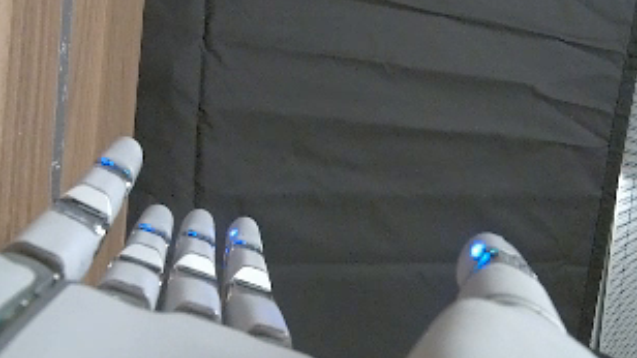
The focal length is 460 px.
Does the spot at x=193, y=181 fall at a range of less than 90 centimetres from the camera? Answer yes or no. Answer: yes
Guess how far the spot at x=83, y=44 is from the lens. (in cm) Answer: 30.1
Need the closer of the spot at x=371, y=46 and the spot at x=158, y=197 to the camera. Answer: spot at x=158, y=197
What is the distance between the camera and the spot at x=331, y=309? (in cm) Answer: 70.4
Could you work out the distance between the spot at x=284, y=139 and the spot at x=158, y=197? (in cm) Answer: 19.3
